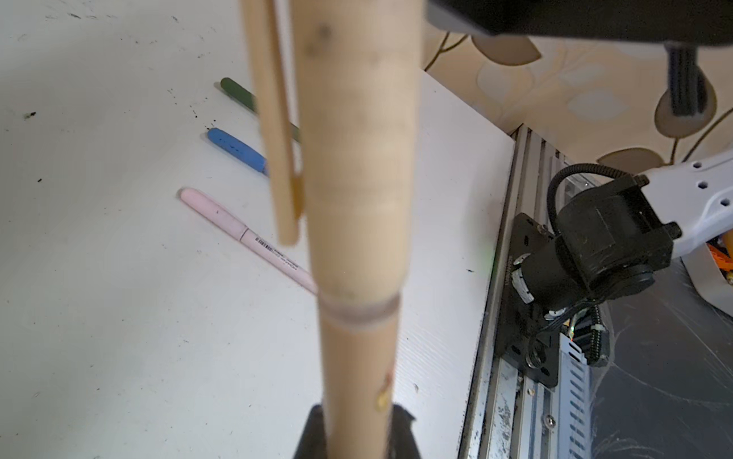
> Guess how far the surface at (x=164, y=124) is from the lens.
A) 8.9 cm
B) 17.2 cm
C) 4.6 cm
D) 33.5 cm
D
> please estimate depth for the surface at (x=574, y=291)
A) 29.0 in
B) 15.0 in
B
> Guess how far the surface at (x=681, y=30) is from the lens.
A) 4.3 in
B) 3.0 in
B
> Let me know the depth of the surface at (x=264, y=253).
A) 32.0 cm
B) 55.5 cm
A
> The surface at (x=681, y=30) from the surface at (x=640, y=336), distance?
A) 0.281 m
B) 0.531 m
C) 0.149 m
B
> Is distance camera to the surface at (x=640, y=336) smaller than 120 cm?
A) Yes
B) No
A
